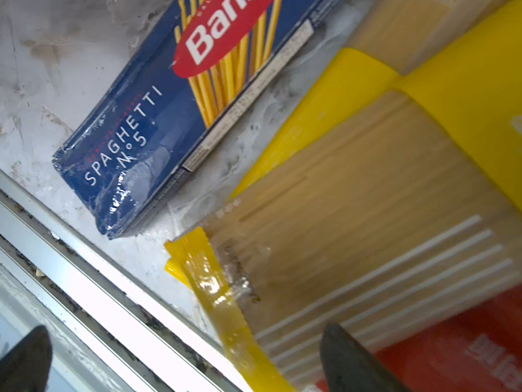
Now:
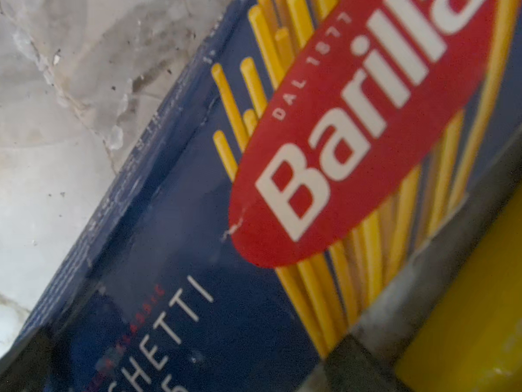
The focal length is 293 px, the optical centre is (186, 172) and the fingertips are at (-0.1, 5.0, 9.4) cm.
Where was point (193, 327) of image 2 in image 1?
[151, 108]
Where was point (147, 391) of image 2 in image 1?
[126, 140]
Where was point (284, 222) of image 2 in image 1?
[194, 57]
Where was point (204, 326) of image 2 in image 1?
[156, 107]
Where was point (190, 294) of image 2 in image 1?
[152, 93]
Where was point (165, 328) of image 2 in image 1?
[139, 110]
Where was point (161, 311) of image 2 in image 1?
[138, 103]
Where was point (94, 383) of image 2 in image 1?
[102, 142]
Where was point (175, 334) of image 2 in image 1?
[143, 112]
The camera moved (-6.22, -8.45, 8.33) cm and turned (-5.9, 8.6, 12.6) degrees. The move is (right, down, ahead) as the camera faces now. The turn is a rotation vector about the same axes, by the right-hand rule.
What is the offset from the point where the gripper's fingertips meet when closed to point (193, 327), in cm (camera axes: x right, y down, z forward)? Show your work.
Match in image 1: (151, 108)
Lens distortion: small, but non-square pixels can throw off triangulation
Depth by eye ≈ 7.6 cm
Right of the camera ≈ 0.2 cm
Down from the camera ≈ 3.8 cm
Offset = (right, down, depth) − fingertips = (0.2, 3.8, 7.6) − (-0.1, 5.0, 9.4) = (0.3, -1.2, -1.8) cm
Between the fingers? no
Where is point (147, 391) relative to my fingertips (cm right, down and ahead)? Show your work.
Match in image 1: (126, 140)
Lens distortion: small
Corrected for the turn = (126, 140) rotated by (5.9, -8.6, -12.6) degrees = (68, 127)
Disparity in y = 127 − 391 = -264 px
Pixels from centre = 127 − 172 = -45 px
Depth = (focal length × move down − pixels from centre × move ahead) ÷ disparity = (293 × (-8.45) − (-45) × 8.33) ÷ (-264) = (-2475.85 − (-374.85)) ÷ (-264) = -2101 ÷ (-264) = 8.0 cm
Right of the camera ≈ -1.0 cm
Down from the camera ≈ 5.6 cm
Offset = (right, down, depth) − fingertips = (-1.0, 5.6, 8.0) − (-0.1, 5.0, 9.4) = (-0.9, 0.6, -1.4) cm
Between the fingers? yes
